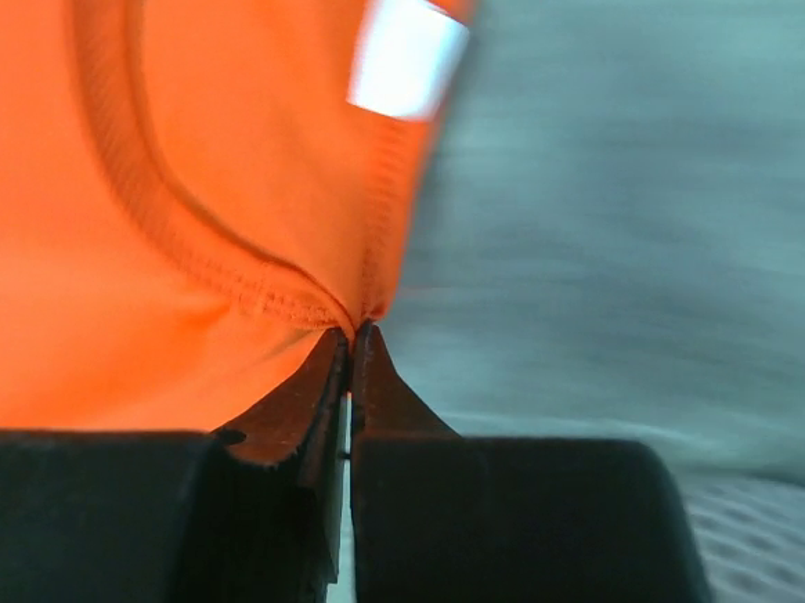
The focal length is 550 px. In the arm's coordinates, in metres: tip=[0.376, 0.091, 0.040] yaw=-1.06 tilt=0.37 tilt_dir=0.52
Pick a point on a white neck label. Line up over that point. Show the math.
White neck label: pixel (404, 54)
Spot straight below the gripper: (356, 296)
Gap right in the image: about 0.012 m
Gap up in the image: about 0.069 m
Image right, in the arm's axes = (cos(yaw), sin(yaw)) = (cos(-1.06), sin(-1.06)) = (0.489, -0.872)
Image up, in the arm's axes = (-sin(yaw), cos(yaw)) = (0.872, 0.489)
Move = gap right * image right + gap up * image up = 0.012 * (0.489, -0.872) + 0.069 * (0.872, 0.489) = (0.066, 0.023) m
Goal = tip + move = (0.376, 0.091) + (0.066, 0.023) = (0.442, 0.114) m
Distance to move = sqrt(0.066^2 + 0.023^2) = 0.070 m
Lined up to begin with (within 0.02 m)? 0.070 >= 0.02, so no
